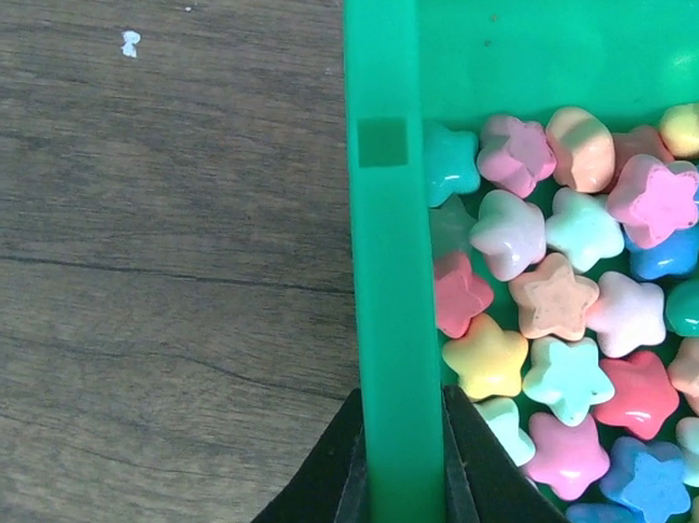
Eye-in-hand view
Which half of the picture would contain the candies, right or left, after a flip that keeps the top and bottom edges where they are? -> left
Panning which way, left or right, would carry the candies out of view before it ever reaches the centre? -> left
